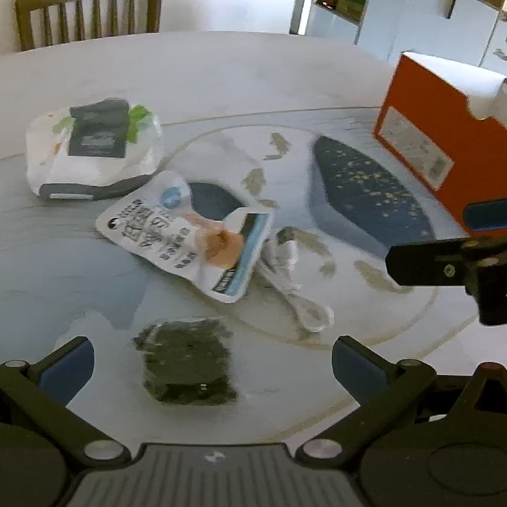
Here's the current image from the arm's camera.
To grab the wipes pack from the side while staying clear of the white snack pouch, approach from its left or right side, camera's view? Return JSON.
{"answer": "left"}
From the camera's view, does putting your hand on the right side of the dark green seaweed packet near (187, 359) and pushing move the dark green seaweed packet near (187, 359) toward the wipes pack? Return JSON.
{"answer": "yes"}
If two balls were rolled at equal speed straight from the camera, one to the dark green seaweed packet near (187, 359) and one to the wipes pack, which object would be hit first, the dark green seaweed packet near (187, 359) or the wipes pack? Return JSON.
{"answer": "the dark green seaweed packet"}
If the orange box near (461, 152) were pushed to the left in the image, would it end up nearer the photo's centre? Return JSON.
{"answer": "yes"}
